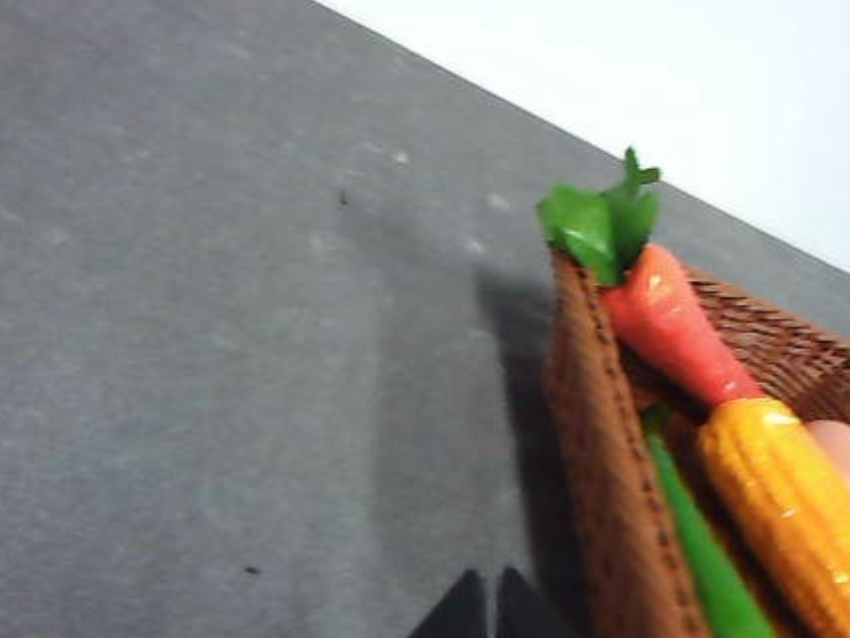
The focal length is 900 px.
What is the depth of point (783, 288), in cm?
70.8
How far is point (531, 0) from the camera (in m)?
0.683
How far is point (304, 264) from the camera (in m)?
0.402
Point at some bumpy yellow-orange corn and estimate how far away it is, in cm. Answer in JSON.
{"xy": [831, 559], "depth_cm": 33.1}
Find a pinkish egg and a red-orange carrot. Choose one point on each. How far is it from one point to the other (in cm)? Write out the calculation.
Pinkish egg: at (841, 440), depth ≈ 40.9 cm
Red-orange carrot: at (660, 321), depth ≈ 39.0 cm
Difference across the image ≈ 10.0 cm
Depth difference = 40.9 − 39.0 = 1.9 cm
Total distance = √(difference across the image² + depth difference²) = √(10.0² + 1.9²) = 10.2 cm
